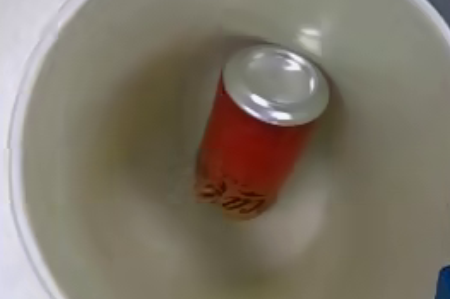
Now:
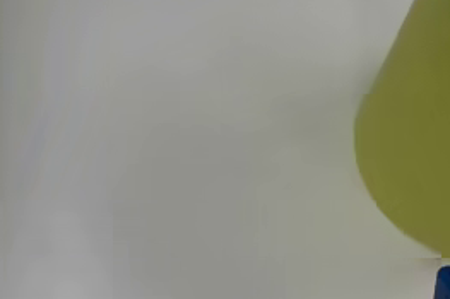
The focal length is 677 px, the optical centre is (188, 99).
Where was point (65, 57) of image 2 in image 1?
out of view
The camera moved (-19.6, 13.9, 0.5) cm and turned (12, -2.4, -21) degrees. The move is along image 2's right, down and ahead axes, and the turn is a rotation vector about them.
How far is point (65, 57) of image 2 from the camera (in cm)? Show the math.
Same point in image 1: out of view, so can't triangulate
Estimated depth ≈ 49.1 cm
